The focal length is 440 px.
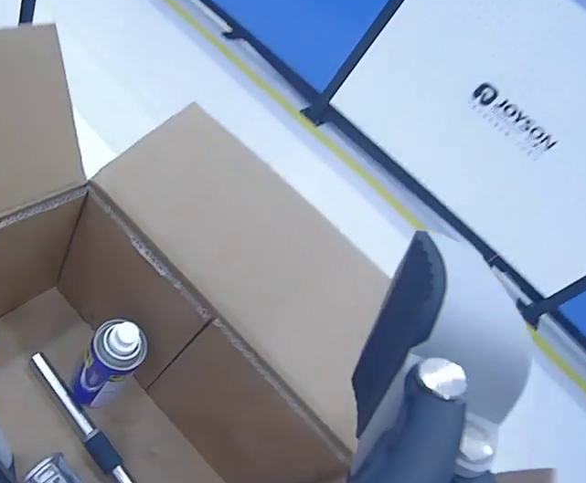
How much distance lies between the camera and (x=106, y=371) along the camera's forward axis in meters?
0.311

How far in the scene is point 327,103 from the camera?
8.000 feet

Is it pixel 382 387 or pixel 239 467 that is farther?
pixel 239 467

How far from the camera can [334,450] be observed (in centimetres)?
31.9

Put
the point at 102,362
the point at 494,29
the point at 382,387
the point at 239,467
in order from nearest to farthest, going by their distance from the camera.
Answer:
the point at 382,387, the point at 102,362, the point at 239,467, the point at 494,29

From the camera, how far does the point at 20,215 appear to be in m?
0.276

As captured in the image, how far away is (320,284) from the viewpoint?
0.343 m

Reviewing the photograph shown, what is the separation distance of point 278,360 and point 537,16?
212.7 centimetres

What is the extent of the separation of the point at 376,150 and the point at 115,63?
1.387 m

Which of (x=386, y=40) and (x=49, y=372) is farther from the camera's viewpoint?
(x=386, y=40)

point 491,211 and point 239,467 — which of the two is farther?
point 491,211

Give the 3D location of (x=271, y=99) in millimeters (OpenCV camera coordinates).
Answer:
(-108, -726, 2305)

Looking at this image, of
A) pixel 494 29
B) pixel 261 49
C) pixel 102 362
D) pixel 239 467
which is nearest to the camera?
pixel 102 362

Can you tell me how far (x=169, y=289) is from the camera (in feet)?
1.066

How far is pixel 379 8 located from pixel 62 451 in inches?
91.20

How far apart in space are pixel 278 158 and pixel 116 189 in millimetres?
1668

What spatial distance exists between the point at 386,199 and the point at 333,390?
199.3 cm

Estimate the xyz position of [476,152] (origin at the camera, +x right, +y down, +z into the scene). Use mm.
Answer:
(845, -408, 2210)

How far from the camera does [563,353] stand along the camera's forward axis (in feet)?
7.260

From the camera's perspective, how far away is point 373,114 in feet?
7.770

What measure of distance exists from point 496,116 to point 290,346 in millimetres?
2101

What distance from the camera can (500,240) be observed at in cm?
231.1

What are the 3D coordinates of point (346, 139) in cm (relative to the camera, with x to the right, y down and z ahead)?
(28.1, -53.8, 246.0)
